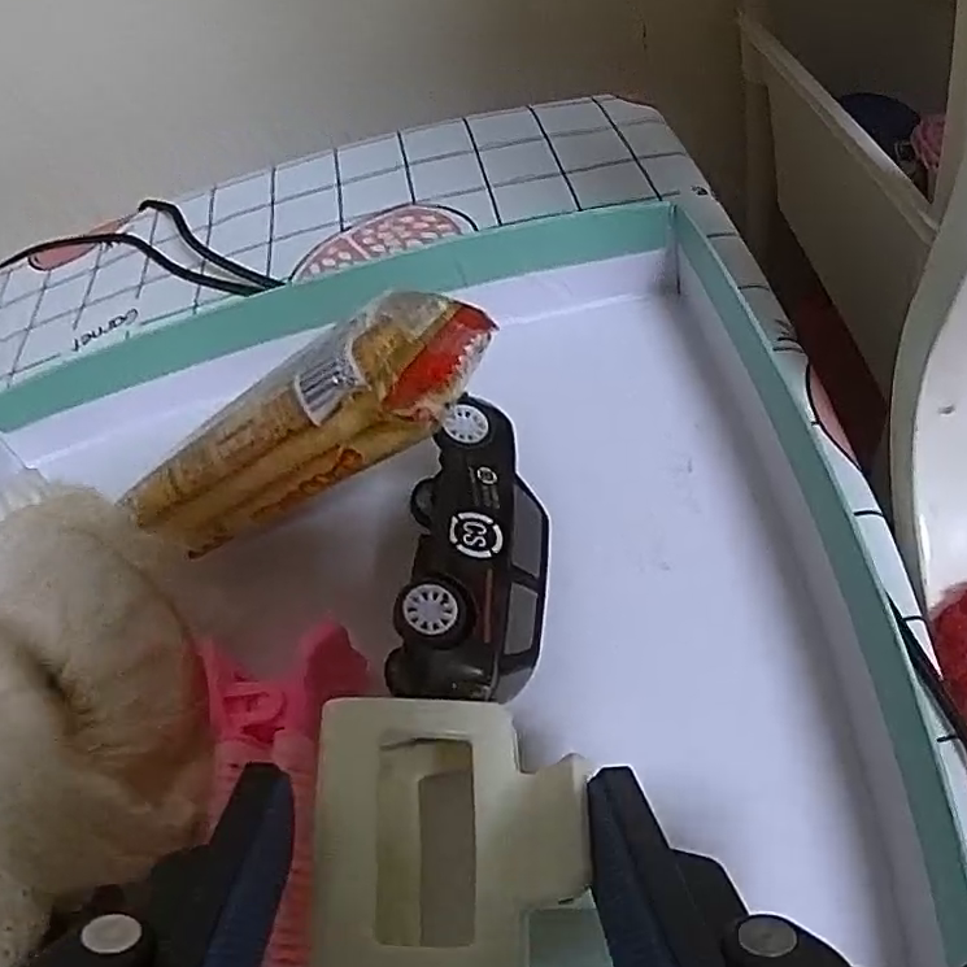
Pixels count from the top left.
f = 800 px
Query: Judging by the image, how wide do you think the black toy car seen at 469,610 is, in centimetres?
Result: Approximately 2.6 cm.
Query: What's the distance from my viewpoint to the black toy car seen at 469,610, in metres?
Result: Approximately 0.144 m.
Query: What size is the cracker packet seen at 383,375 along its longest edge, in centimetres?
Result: Approximately 8.6 cm.
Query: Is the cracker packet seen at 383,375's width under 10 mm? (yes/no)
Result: No.
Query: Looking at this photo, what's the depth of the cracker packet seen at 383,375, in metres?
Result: Approximately 0.140 m.
